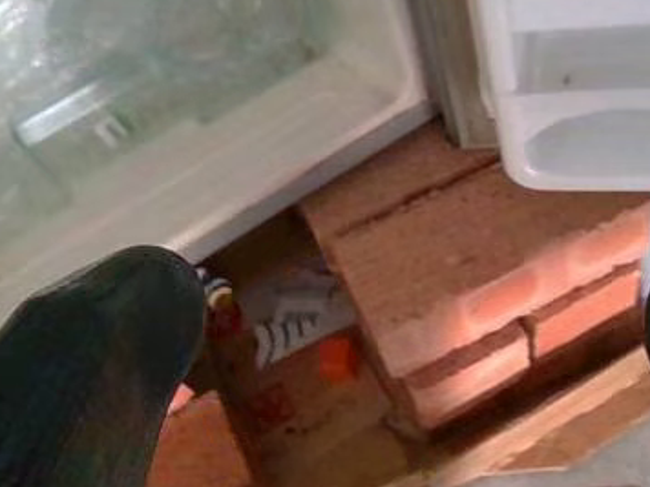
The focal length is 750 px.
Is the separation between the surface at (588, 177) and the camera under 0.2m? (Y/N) N
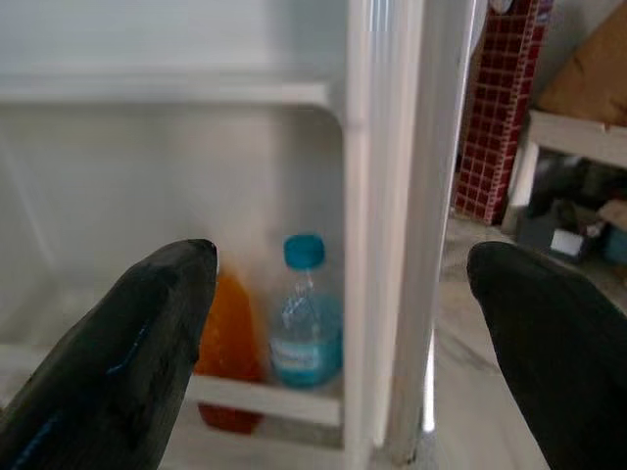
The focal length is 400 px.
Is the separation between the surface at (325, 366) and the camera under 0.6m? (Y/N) Y
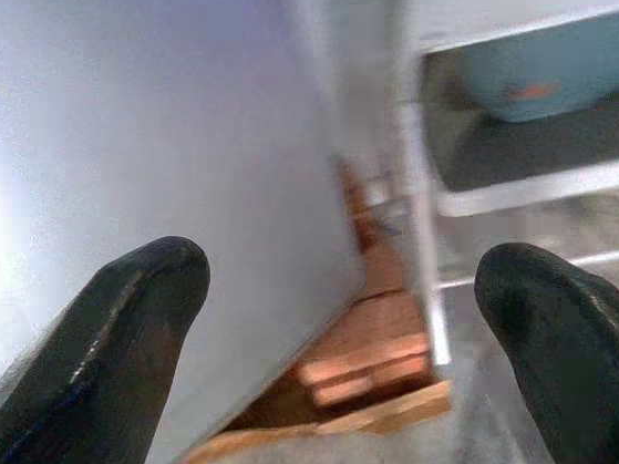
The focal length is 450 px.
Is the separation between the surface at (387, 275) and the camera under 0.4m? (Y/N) N
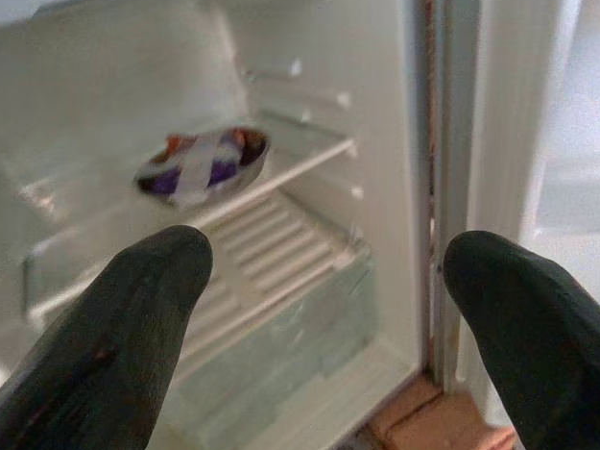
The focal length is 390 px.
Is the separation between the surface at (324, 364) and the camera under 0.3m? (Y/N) N
